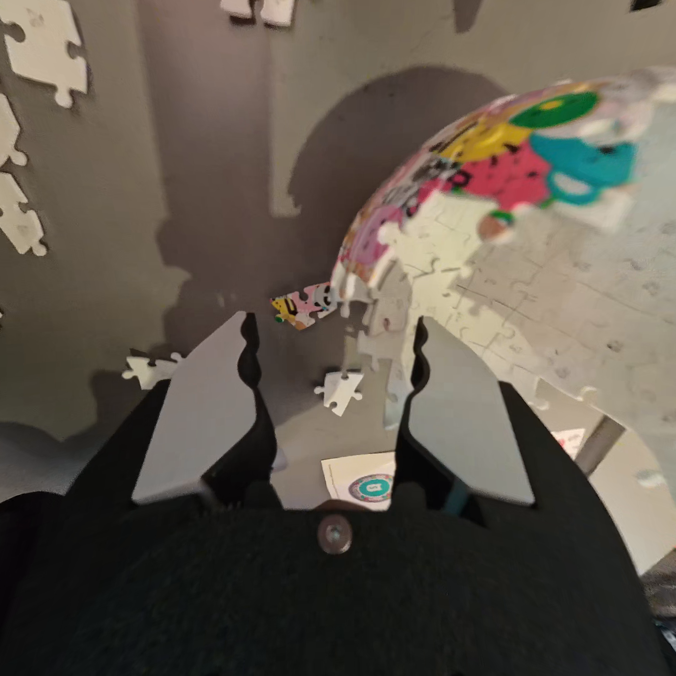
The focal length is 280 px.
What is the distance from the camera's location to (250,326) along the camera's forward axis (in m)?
0.118

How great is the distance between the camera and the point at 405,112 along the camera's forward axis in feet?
0.410

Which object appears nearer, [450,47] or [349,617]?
[349,617]

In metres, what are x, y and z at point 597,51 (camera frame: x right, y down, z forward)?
(0.106, -0.117, 0.115)

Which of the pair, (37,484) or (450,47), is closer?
(450,47)

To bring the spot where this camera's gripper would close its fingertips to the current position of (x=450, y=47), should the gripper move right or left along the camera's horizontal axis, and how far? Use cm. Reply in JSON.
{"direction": "right", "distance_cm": 4.6}

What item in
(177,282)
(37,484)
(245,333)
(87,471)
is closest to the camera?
(87,471)

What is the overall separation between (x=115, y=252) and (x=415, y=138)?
163 mm

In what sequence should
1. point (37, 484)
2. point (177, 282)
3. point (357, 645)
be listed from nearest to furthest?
1. point (357, 645)
2. point (177, 282)
3. point (37, 484)

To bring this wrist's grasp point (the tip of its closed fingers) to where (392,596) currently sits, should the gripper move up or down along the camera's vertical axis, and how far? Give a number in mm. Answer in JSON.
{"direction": "down", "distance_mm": 49}

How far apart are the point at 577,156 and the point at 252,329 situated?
10.9 centimetres

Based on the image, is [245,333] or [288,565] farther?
[245,333]

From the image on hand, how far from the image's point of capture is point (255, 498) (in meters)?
0.057

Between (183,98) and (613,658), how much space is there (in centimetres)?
19.8

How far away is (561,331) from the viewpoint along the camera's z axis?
134mm

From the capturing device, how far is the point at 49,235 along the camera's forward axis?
0.485 feet

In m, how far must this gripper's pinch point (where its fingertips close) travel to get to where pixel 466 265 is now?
0.074

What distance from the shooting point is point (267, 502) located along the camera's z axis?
2.22 inches

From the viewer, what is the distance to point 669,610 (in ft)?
6.786

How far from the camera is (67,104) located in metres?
0.120

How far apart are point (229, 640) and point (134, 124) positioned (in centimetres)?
17.8

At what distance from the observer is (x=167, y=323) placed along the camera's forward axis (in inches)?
6.83

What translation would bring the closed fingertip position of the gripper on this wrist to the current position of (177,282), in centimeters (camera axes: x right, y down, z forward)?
(-9.1, -2.1, 1.9)

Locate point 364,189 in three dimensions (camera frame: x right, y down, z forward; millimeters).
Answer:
(13, -73, 140)

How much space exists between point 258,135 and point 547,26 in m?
0.124

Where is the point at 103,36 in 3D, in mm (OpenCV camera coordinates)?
(-92, -119, 112)

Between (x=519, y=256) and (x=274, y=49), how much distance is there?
0.140 meters
